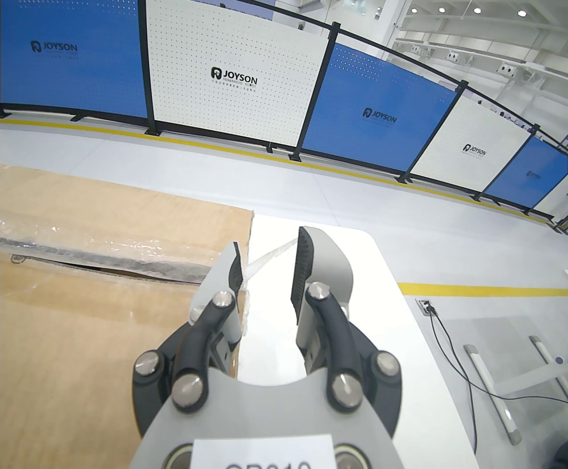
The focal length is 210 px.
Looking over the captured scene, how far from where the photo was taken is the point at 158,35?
1.565m

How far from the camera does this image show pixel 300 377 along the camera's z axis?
0.291m

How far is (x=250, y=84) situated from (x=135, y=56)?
3.205 ft

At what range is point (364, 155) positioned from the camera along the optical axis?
254.9cm

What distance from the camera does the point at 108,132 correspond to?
1.894 meters

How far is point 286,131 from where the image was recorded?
2291 millimetres

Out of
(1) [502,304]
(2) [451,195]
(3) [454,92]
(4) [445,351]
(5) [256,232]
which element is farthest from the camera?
(2) [451,195]

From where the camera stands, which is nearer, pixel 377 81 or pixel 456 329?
pixel 456 329

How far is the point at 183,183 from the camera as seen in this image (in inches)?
63.56

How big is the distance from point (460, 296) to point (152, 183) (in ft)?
7.756

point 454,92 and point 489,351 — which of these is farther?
point 454,92

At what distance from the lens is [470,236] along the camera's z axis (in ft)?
7.015

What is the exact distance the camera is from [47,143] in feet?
5.165

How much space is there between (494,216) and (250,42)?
364.9cm

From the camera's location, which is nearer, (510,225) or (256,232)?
(256,232)

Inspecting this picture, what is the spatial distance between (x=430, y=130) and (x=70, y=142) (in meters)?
3.629

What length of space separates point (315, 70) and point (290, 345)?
2352 millimetres

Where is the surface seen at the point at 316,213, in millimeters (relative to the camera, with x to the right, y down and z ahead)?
(318, -176, 1747)

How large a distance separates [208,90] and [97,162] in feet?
3.694

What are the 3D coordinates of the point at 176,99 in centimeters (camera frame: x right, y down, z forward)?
(-94.2, -127.9, 192.4)

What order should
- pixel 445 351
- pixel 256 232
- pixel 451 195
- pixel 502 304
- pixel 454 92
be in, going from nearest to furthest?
pixel 256 232, pixel 445 351, pixel 502 304, pixel 454 92, pixel 451 195

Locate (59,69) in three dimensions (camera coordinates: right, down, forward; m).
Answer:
(-1.835, -1.423, 1.585)

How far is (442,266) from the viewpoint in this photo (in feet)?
5.471
